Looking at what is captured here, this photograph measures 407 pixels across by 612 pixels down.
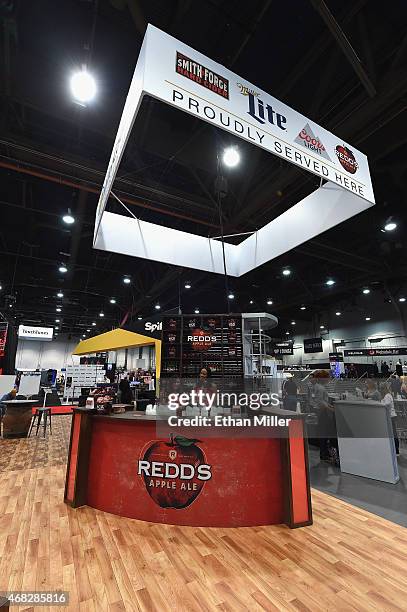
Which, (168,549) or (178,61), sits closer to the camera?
(178,61)

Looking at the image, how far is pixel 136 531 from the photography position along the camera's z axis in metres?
2.64

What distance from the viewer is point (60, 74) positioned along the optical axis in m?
3.36

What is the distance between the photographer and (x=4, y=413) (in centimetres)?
763

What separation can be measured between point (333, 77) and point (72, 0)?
2.88 m

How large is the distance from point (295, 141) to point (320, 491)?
399 centimetres

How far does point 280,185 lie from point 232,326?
2.28 meters

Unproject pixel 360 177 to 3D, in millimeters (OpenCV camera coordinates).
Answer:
(1416, -1159, 2631)

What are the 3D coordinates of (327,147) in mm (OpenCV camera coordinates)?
(1036, -1325, 2438)

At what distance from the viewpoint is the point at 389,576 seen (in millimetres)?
2031

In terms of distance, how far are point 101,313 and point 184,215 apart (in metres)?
12.8

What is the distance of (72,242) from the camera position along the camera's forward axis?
7.73 metres

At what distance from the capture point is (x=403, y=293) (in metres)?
12.8

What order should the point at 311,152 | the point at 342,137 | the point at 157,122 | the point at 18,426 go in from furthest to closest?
the point at 18,426, the point at 157,122, the point at 342,137, the point at 311,152

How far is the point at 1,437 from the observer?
702 centimetres

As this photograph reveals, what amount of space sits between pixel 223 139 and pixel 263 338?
3.27m

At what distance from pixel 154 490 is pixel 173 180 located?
4.90 m

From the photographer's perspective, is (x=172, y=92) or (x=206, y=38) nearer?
(x=172, y=92)

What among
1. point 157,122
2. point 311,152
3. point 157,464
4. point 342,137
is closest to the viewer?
point 311,152

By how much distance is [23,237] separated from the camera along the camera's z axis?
7.75 m

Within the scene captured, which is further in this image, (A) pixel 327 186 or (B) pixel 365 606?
(A) pixel 327 186

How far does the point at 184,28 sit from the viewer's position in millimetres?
2990

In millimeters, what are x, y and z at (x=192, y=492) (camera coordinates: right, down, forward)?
(-104, 1770, 2768)
